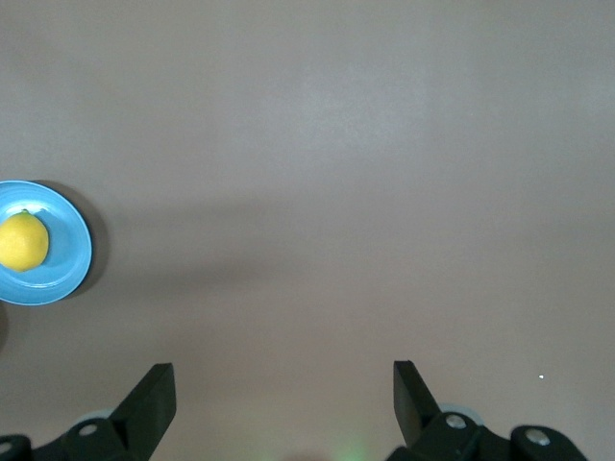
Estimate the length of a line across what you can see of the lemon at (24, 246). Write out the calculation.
Physical span: about 9.2 cm
Edge pixels: (24, 209), (24, 271)
Span in the image = 271 - 209 = 62 px
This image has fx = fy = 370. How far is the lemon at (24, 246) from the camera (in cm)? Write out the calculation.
Distance from the camera = focal length * physical span / span in the image = 370 * 9.2 / 62 = 54.9 cm
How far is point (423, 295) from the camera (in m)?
0.644
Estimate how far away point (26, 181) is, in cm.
56.8
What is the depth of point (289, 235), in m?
0.611
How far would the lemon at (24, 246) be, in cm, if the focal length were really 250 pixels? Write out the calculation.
Distance from the camera = focal length * physical span / span in the image = 250 * 9.2 / 62 = 37.1 cm
